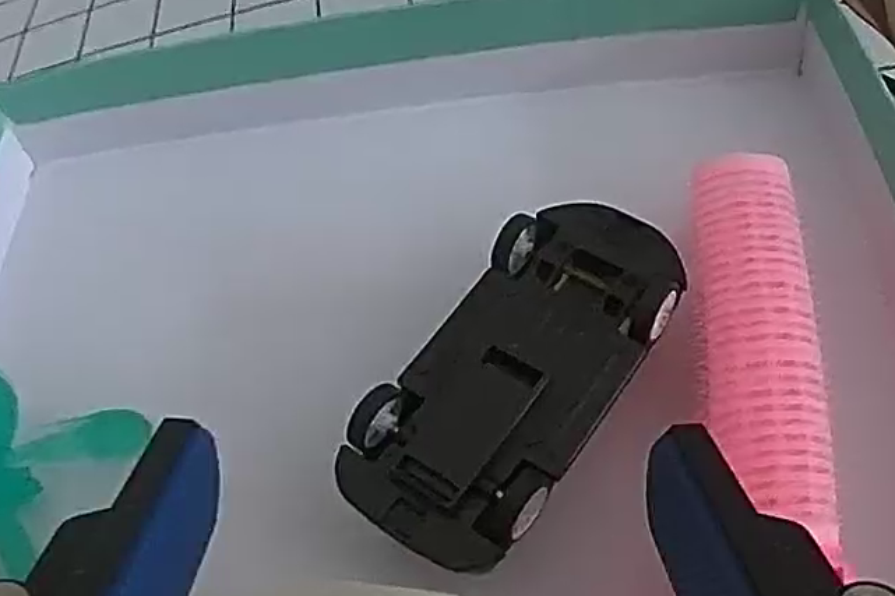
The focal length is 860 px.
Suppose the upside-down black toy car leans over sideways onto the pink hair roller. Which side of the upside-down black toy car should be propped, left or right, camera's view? Right
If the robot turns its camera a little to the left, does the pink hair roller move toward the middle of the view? No
